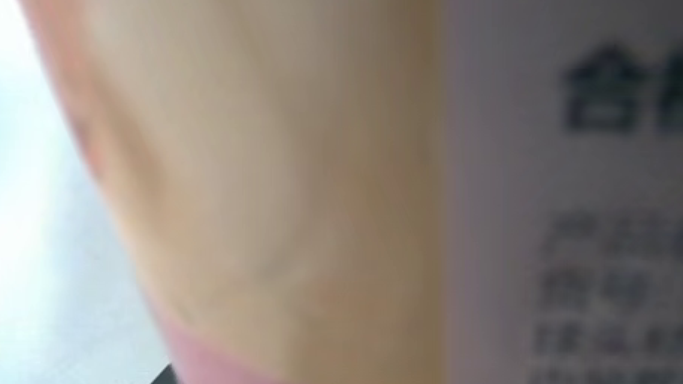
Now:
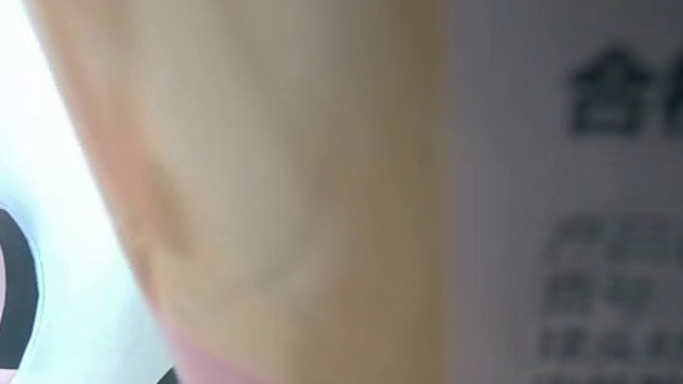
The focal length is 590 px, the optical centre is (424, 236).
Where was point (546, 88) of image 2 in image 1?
moved
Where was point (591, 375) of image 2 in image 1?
moved
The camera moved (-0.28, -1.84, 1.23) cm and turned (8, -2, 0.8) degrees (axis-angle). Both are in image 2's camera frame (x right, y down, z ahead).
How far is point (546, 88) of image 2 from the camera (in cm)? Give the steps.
In image 1: it moved, so can't triangulate
Estimated depth ≈ 4.4 cm
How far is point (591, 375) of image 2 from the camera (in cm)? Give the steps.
In image 1: it moved, so can't triangulate
Estimated depth ≈ 5.2 cm
